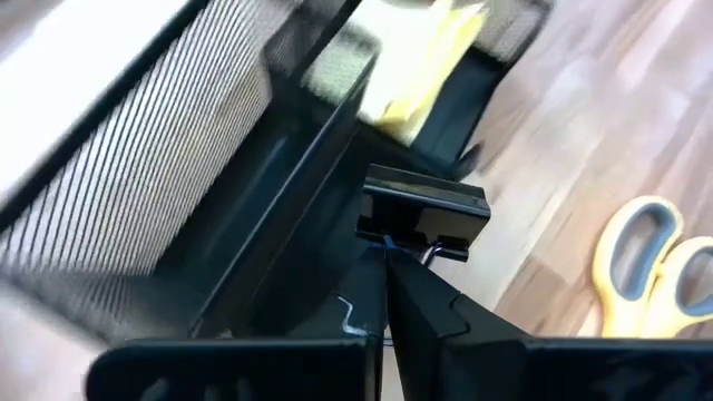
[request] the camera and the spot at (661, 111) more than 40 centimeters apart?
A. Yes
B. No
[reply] B
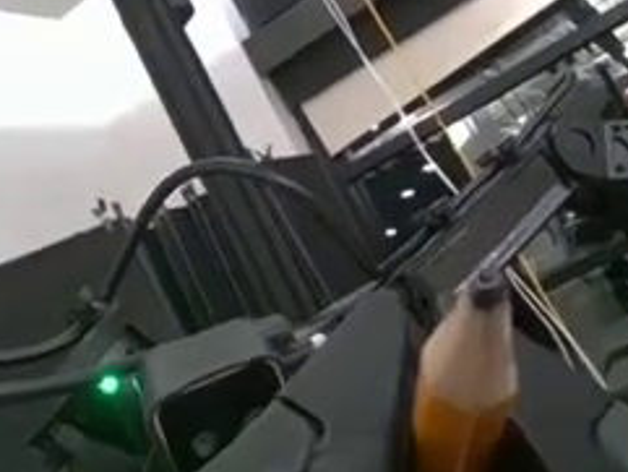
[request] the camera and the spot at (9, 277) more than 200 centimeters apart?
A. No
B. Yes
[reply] B
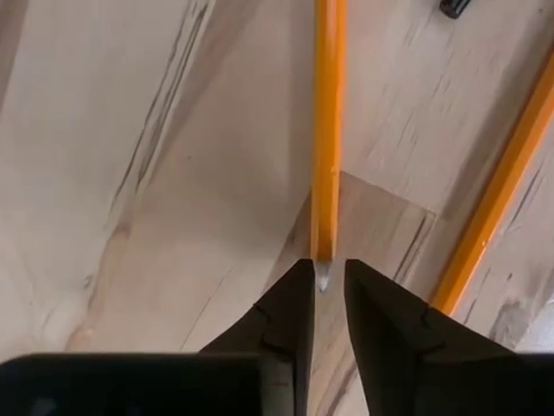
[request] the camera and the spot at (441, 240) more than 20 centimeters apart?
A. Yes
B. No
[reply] B
